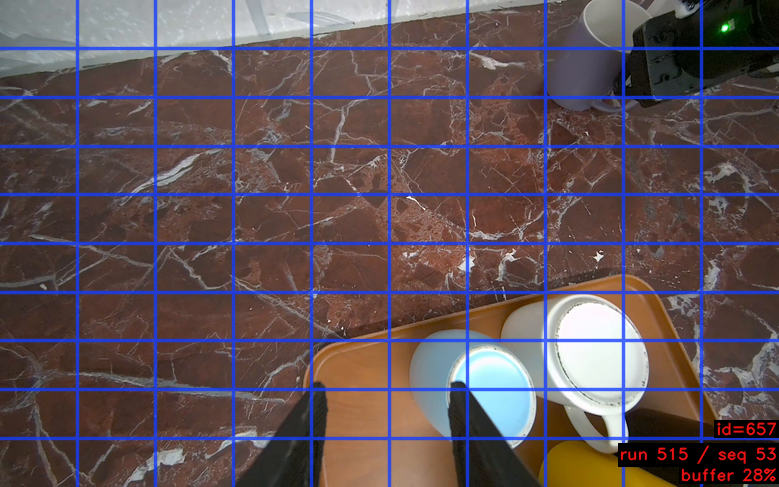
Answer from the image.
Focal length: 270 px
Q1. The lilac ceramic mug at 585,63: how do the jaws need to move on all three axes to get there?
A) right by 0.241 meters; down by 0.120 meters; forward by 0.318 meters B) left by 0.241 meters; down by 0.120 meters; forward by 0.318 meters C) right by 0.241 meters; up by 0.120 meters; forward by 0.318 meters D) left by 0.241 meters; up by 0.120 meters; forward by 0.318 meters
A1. C) right by 0.241 meters; up by 0.120 meters; forward by 0.318 meters

